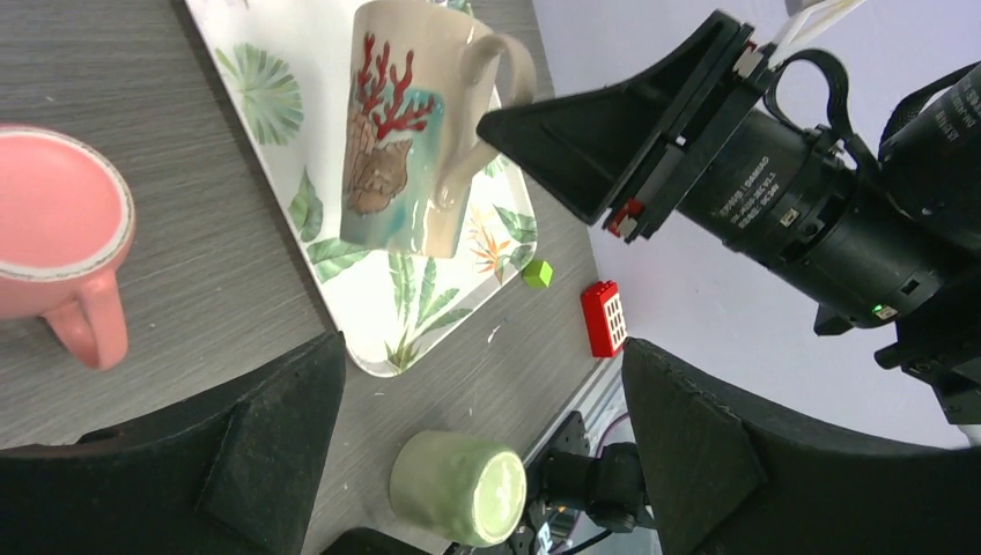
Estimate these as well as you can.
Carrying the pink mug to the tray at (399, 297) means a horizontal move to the right in the frame.
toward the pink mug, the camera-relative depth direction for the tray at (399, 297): closer
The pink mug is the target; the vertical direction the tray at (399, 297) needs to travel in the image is up.
